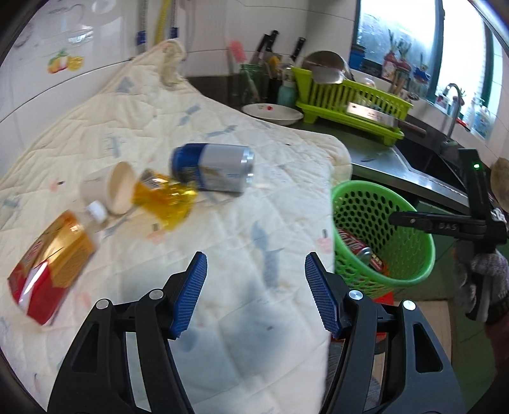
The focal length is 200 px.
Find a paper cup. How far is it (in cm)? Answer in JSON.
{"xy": [110, 186], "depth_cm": 20.3}
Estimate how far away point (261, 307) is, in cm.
16.9
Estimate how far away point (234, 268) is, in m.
0.198
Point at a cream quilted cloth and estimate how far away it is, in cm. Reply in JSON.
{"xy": [251, 351], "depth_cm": 13.6}
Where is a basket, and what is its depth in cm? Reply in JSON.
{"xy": [363, 206], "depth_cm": 44.1}
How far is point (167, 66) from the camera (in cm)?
34.1
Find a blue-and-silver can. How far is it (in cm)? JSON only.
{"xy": [218, 167], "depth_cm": 24.2}
